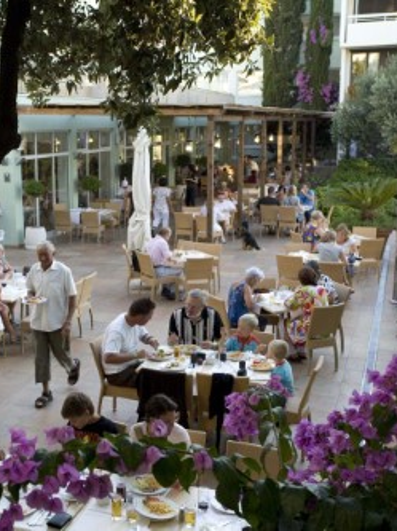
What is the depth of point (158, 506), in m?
4.574
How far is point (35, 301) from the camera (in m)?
8.492
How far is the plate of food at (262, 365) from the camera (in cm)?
731.6
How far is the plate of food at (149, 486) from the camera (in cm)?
477.3
